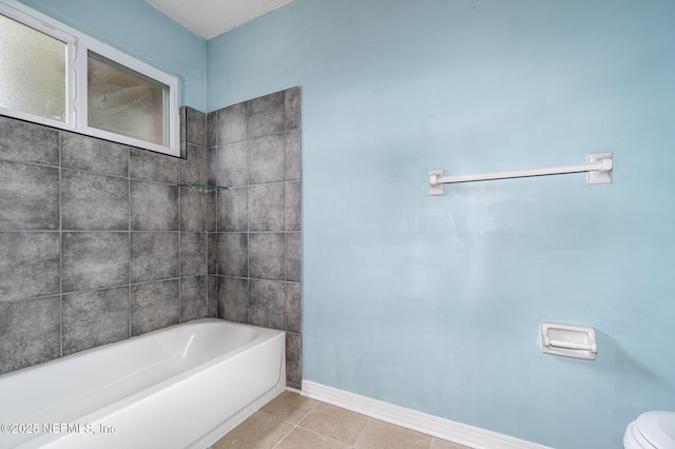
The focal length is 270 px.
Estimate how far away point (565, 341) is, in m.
1.08
